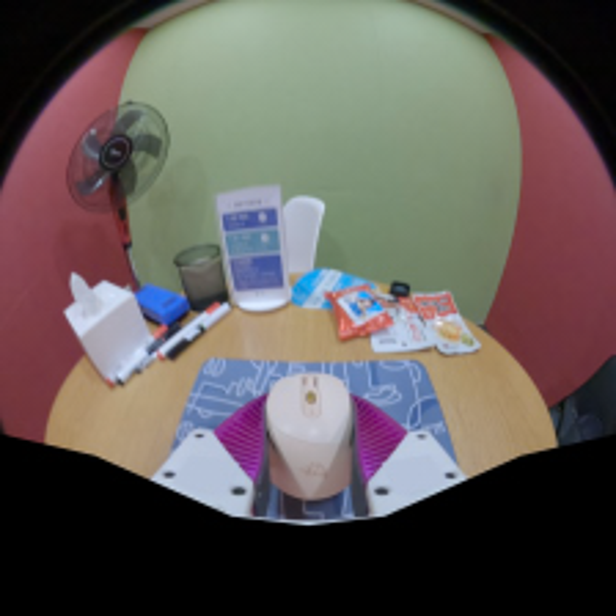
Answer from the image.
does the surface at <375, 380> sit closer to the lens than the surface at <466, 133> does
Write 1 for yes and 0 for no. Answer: 1
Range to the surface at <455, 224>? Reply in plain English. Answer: 105.3cm or so.
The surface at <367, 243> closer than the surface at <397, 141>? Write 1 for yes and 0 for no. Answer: 0
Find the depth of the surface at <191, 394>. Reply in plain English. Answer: Around 25.6cm.
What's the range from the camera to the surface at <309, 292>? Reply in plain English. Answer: 45.4cm, roughly.
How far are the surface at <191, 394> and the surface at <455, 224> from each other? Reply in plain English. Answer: That's roughly 134.0cm.
